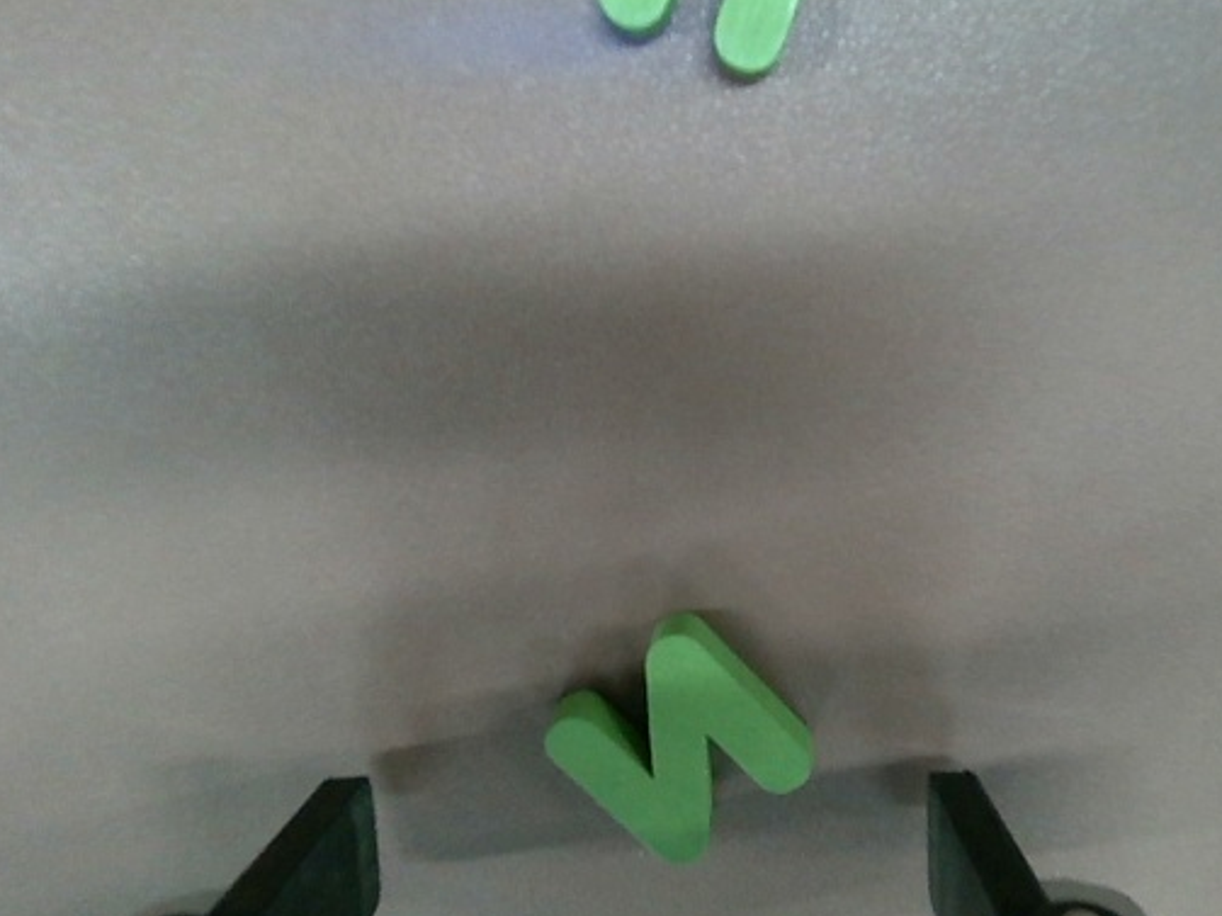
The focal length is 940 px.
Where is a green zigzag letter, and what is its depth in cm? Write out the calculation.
Position in the image: (705, 693)
Opposite edges: (609, 813), (753, 673)
Apparent size = √((753 − 609)² + (813 − 673)²) = 201 px
Real size ≈ 3.1 cm
Depth = focal length × real size ÷ apparent size = 940 × 3.1 ÷ 201 = 14.5 cm
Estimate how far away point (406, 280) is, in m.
0.13
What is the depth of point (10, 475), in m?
0.13
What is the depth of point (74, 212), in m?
0.12
